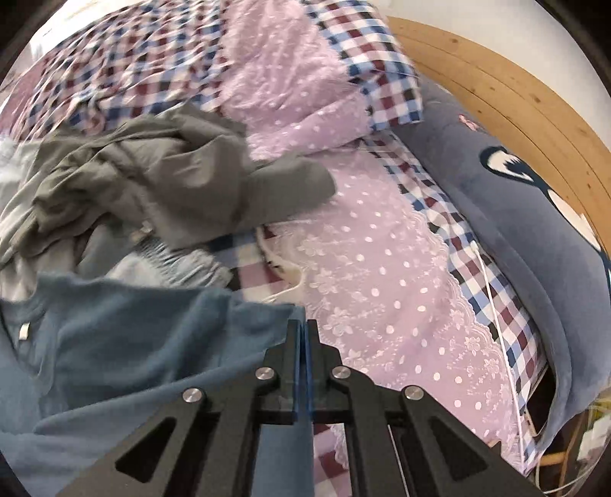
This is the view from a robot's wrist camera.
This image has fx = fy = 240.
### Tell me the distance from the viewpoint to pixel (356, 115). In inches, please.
That's 13.0 inches.

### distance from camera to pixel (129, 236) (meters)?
The camera is 0.191 meters from pixel (129, 236).

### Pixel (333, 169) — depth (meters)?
Roughly 0.345 meters from the viewpoint.

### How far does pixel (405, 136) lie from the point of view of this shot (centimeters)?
It's about 46.8 centimeters away.

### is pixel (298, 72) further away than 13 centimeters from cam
Yes

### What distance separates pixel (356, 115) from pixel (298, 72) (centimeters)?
The distance is about 12.8 centimeters.

